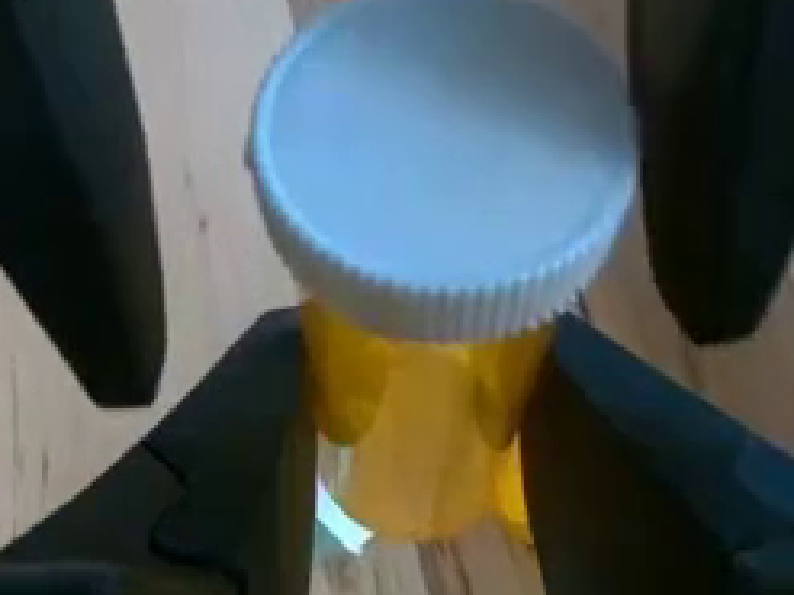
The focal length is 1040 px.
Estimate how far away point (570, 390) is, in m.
0.08
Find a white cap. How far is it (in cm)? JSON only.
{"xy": [442, 155], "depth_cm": 6.7}
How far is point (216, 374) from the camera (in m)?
0.09
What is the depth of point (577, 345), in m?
0.09
